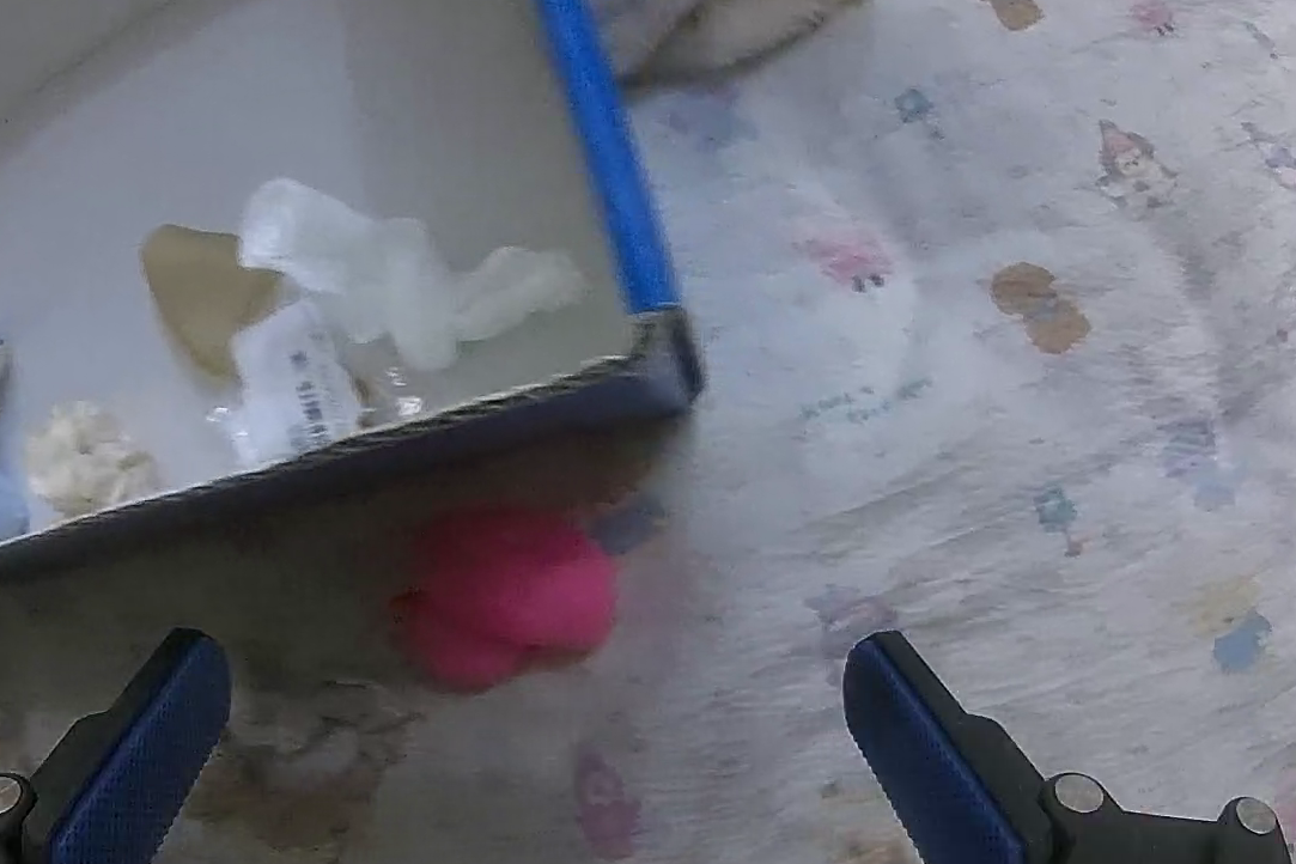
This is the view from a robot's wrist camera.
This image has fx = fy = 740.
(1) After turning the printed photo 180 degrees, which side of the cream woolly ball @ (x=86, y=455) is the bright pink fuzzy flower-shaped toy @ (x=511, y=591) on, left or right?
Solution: left
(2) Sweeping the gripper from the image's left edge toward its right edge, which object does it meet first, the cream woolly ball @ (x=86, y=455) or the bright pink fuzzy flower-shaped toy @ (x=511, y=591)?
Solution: the cream woolly ball
